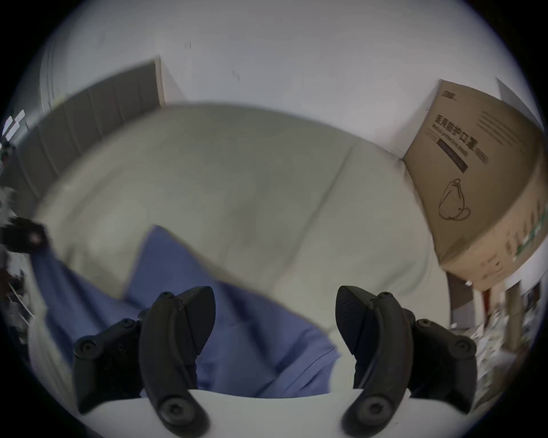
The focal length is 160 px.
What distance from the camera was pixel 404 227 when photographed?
30.4 cm

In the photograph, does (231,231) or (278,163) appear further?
(278,163)

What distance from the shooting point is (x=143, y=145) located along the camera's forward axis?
306 mm

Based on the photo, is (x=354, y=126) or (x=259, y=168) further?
(x=354, y=126)

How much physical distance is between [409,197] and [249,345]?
553mm

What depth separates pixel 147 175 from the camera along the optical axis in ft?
0.83

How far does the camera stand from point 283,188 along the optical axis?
290mm

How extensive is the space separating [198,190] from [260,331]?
0.753ft

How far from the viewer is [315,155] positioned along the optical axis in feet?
1.25

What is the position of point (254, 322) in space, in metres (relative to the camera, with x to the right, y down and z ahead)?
(-0.022, 0.118, 0.161)

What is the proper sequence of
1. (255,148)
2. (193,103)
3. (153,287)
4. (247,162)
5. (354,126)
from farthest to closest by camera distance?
(354,126) > (193,103) > (255,148) > (247,162) > (153,287)

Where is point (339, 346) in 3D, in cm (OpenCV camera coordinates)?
(8.5, 16.4, 15.6)

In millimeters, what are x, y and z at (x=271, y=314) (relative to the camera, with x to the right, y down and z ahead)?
(-3, 112, 170)

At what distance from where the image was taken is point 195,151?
31.3 centimetres

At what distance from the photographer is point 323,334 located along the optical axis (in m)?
0.16

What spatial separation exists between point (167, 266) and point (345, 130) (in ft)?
2.40

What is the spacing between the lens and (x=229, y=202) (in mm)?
250

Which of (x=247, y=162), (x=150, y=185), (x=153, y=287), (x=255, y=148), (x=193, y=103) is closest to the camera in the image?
(x=153, y=287)

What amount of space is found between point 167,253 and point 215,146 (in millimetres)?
260

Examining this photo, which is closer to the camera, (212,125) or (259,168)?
(259,168)

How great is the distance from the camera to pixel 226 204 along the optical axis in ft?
0.81

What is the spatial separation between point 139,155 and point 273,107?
0.52 m

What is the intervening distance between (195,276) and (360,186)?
1.242 feet
